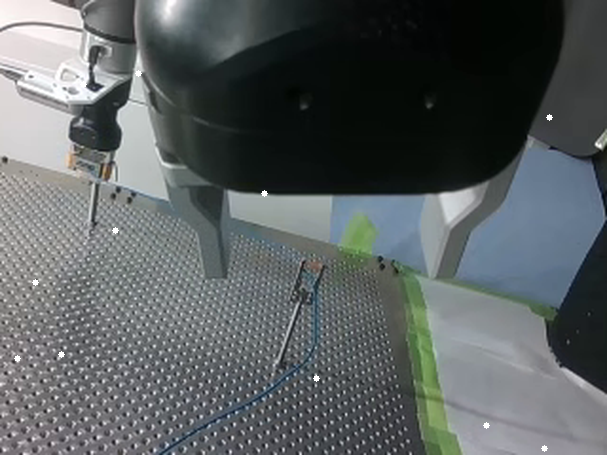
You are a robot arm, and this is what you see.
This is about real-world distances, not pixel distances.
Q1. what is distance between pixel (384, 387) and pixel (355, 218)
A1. distance from pixel (384, 387) to pixel (355, 218) is roughly 0.420 m

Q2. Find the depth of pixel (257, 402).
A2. As far as I can tell, pixel (257, 402) is 0.704 m from the camera.

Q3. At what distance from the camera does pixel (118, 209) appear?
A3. The camera sees pixel (118, 209) at a depth of 1.023 m.

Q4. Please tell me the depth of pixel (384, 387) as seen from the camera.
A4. The scene depth at pixel (384, 387) is 0.803 m.

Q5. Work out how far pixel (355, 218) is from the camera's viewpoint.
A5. In this image, the depth of pixel (355, 218) is roughly 1.147 m.

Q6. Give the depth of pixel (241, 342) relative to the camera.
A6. In camera coordinates, pixel (241, 342) has a depth of 0.799 m.

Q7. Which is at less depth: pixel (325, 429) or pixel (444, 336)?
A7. Between pixel (325, 429) and pixel (444, 336), the one that comes first in depth is pixel (325, 429).

